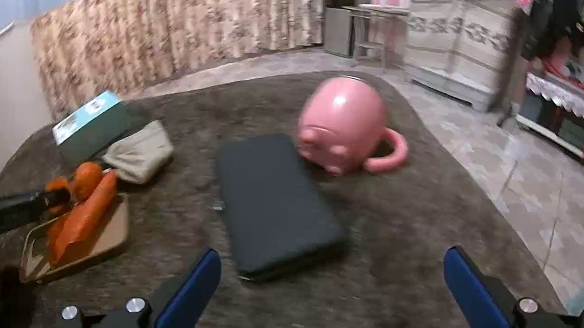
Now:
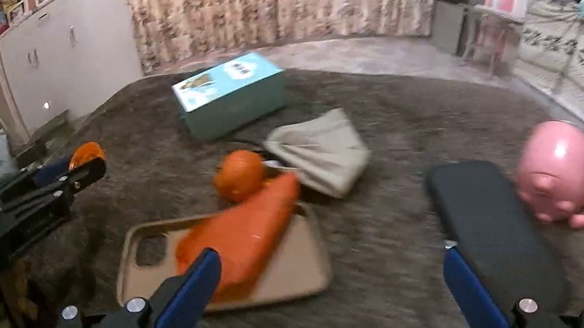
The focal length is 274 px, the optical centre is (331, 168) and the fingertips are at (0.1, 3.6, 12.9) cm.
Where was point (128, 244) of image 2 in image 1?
[26, 243]
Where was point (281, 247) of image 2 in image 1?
[106, 225]
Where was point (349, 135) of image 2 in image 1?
[161, 138]
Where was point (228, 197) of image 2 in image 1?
[78, 197]
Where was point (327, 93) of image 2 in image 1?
[161, 111]
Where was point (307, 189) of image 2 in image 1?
[124, 182]
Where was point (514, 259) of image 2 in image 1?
[275, 207]
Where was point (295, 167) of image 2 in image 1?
[117, 169]
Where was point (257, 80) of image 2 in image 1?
[102, 112]
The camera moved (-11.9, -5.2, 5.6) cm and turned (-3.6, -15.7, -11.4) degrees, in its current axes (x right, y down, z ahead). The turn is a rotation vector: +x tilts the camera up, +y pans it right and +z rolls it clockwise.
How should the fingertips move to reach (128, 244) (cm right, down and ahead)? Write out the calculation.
Same point in image 1: (26, 243)
Lens distortion: too large to triangulate
Estimated depth ≈ 16.3 cm
Right of the camera ≈ -15.7 cm
Down from the camera ≈ 5.9 cm
Offset = (right, down, depth) - fingertips = (-15.7, 5.9, 16.3) - (0.1, 3.6, 12.9) = (-15.8, 2.3, 3.4) cm
Between the fingers? no
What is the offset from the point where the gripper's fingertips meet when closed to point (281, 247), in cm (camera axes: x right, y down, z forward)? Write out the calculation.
Same point in image 1: (106, 225)
Lens distortion: significant, but it mostly cancels in the depth
Without the rotation = (106, 225) rotated by (3.6, 15.7, 11.4) degrees = (208, 168)
Shift in y = 168 - 247 = -79 px
Pixels from centre = 168 - 168 = 0 px
Depth = (focal length * move down - pixels from centre * move ahead) / shift = (274 * (-5.2) - 0 * 5.6) / (-79) = (-1424.8 - 0) / (-79) = -1424.8 / (-79) = 18.0 cm
Right of the camera ≈ -3.4 cm
Down from the camera ≈ 5.4 cm
Offset = (right, down, depth) - fingertips = (-3.4, 5.4, 18.0) - (0.1, 3.6, 12.9) = (-3.5, 1.8, 5.1) cm
Between the fingers? no
